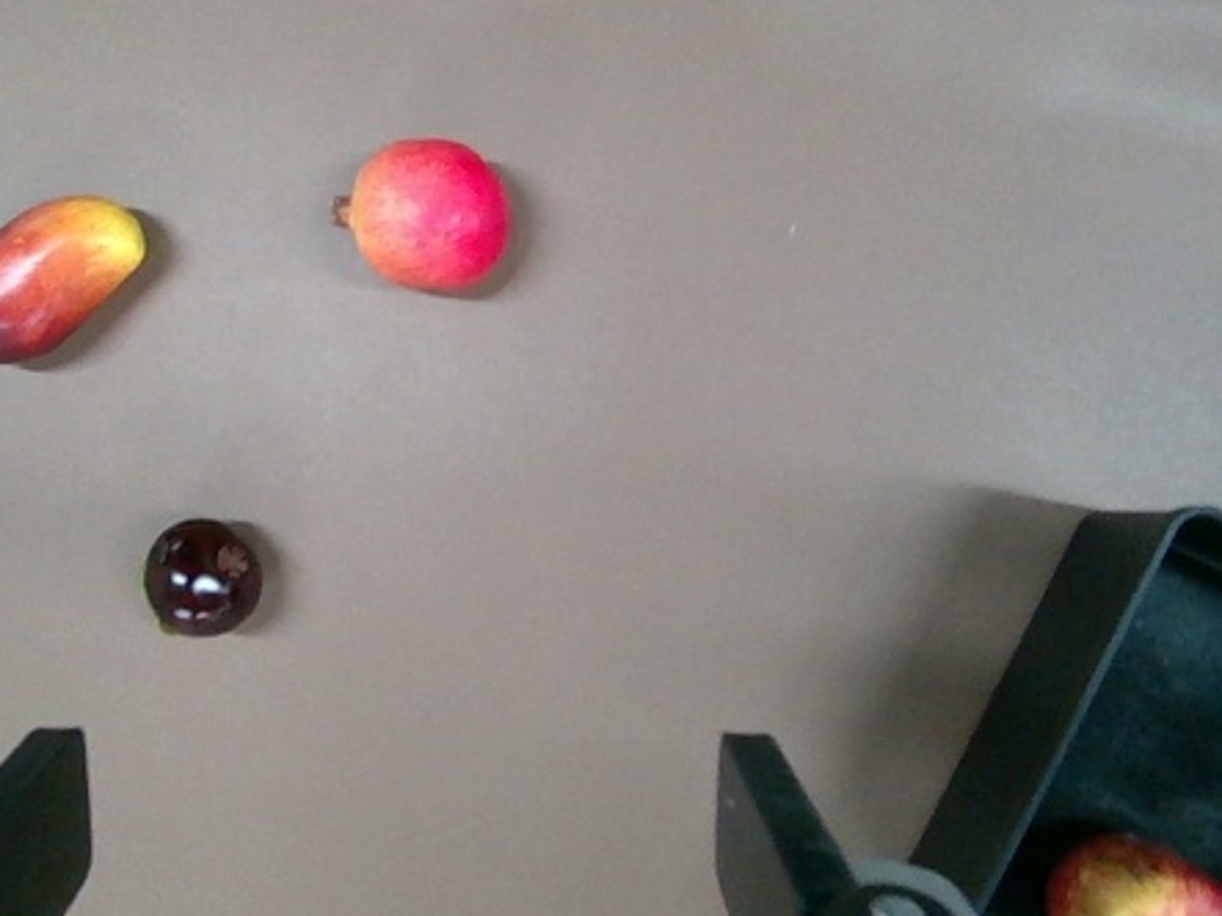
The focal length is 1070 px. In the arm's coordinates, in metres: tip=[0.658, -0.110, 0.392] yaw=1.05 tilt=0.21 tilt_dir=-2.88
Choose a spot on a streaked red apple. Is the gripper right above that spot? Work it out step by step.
Streaked red apple: pixel (1118, 881)
Going straight down, the gripper lands at: (569, 549)
Error right in the image ≈ 0.239 m
Error up in the image ≈ -0.140 m
Image right, in the arm's axes = (cos(yaw), sin(yaw)) = (cos(1.05), sin(1.05)) = (0.498, 0.867)
Image up, in the arm's axes = (-sin(yaw), cos(yaw)) = (-0.867, 0.498)
Move = error right × image right + error up × image up = 0.239 × (0.498, 0.867) + (-0.140) × (-0.867, 0.498) = (0.240, 0.137) m
Target = tip + move = (0.658, -0.110) + (0.240, 0.137) = (0.898, 0.027) m
Length of the move = √(0.240² + 0.137²) = 0.276 m
Lined up (within 0.02 m)? 0.276 ≥ 0.02, so no
